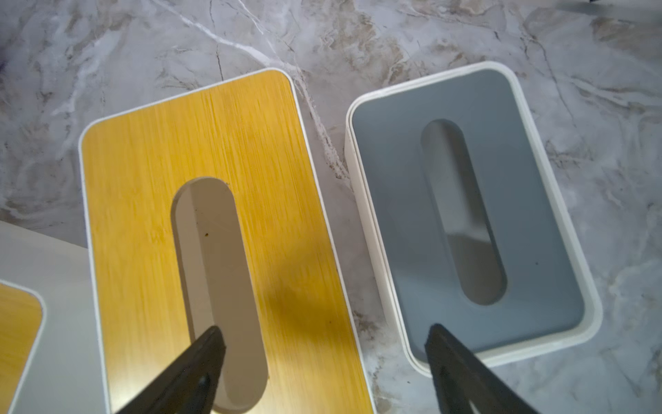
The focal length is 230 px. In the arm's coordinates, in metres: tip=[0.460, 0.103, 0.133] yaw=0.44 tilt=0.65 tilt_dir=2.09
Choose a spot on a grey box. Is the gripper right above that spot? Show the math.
Grey box: pixel (465, 215)
Where the gripper would land: (329, 324)
Gap right in the image ≈ 0.087 m
Gap up in the image ≈ 0.055 m
Image right, in the arm's axes = (cos(yaw), sin(yaw)) = (cos(0.44), sin(0.44)) = (0.905, 0.426)
Image up, in the arm's axes = (-sin(yaw), cos(yaw)) = (-0.426, 0.905)
Move = gap right × image right + gap up × image up = 0.087 × (0.905, 0.426) + 0.055 × (-0.426, 0.905) = (0.055, 0.087) m
New position = tip + move = (0.460, 0.103) + (0.055, 0.087) = (0.515, 0.190) m
Length of the move = √(0.055² + 0.087²) = 0.103 m
Lined up (within 0.02 m)? 0.103 ≥ 0.02, so no
